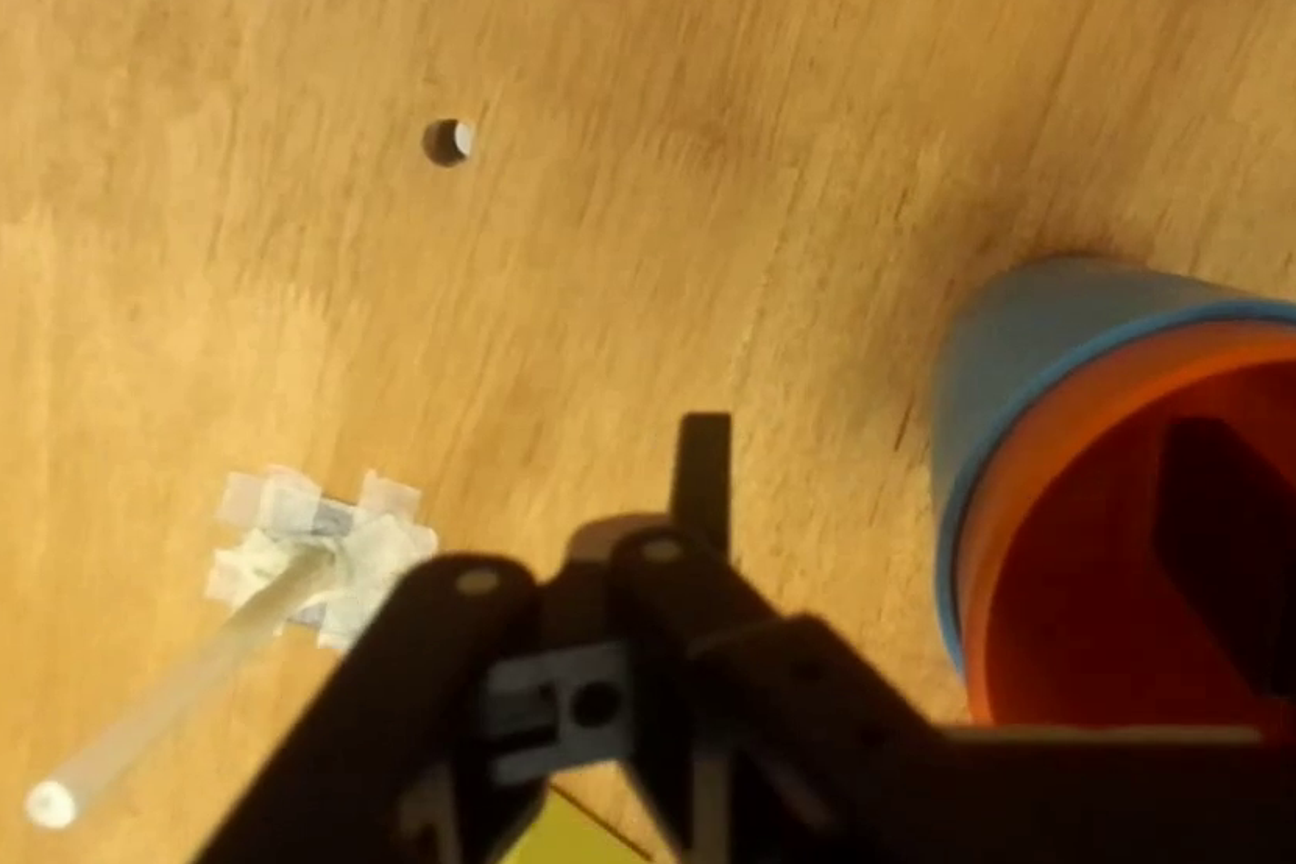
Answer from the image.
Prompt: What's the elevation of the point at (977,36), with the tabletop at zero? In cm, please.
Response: 0.0 cm

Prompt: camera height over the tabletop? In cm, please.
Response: 23.0 cm

